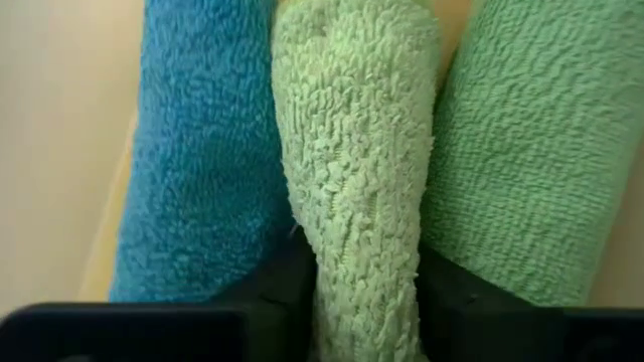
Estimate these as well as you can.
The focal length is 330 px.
**The surface at <45, 45> or the surface at <308, 249>, farther from camera?
a. the surface at <45, 45>
b. the surface at <308, 249>**
a

**Tell me the distance from the viewpoint to the surface at <389, 45>.
a. 78 millimeters
b. 37 millimeters**
a

**Depth-wise, which is further back, the surface at <34, 143> or the surface at <412, 28>?
a. the surface at <34, 143>
b. the surface at <412, 28>**
a

**what is distance of the surface at <99, 17> to the camera
a. 84 millimeters
b. 142 millimeters**
b

